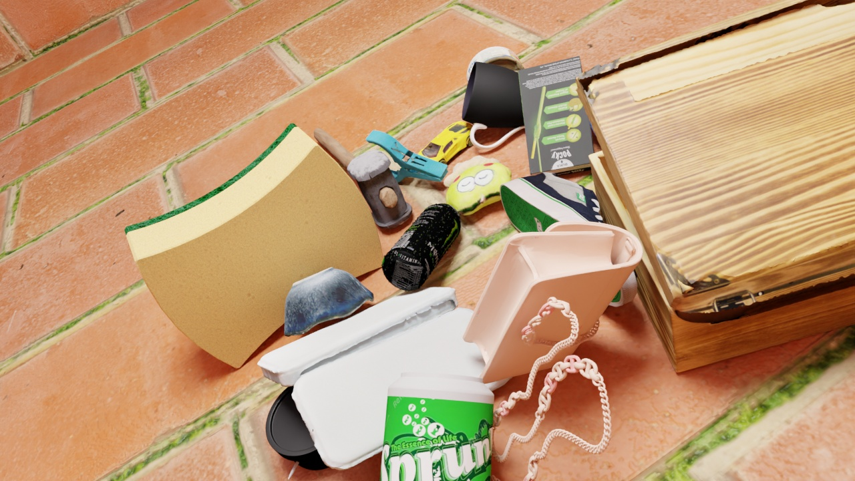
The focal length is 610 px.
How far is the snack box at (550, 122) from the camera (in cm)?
79.0
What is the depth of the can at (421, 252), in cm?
71.4
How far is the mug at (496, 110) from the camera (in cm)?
86.6
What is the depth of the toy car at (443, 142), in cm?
89.1
